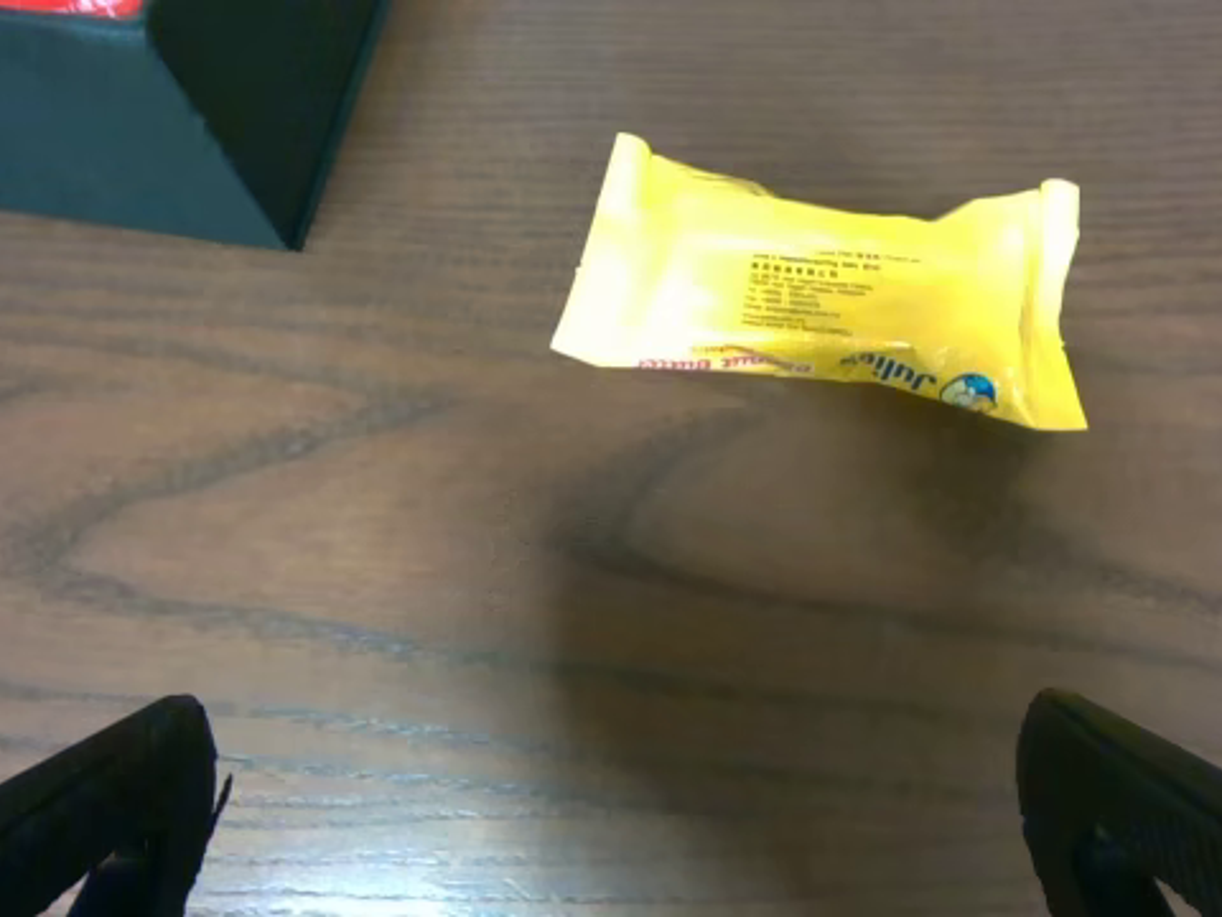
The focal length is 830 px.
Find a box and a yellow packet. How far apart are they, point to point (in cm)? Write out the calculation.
Box: at (133, 113), depth ≈ 18.8 cm
Yellow packet: at (739, 281), depth ≈ 20.3 cm
Offset in the image plane ≈ 14.6 cm
Depth offset = 20.3 − 18.8 = 1.5 cm
Distance = √(offset in the image plane² + depth offset²) = √(14.6² + 1.5²) = 14.7 cm
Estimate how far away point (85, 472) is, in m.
0.21
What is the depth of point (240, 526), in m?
0.21
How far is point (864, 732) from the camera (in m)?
0.19
